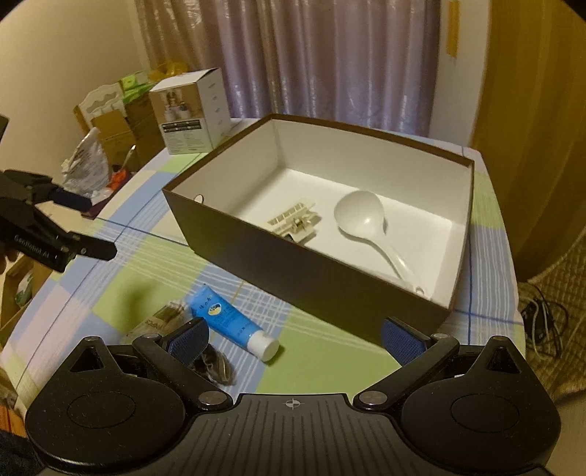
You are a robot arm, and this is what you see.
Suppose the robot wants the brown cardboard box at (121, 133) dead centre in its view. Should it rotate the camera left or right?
Left.
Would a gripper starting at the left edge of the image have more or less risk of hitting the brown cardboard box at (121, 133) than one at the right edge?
More.
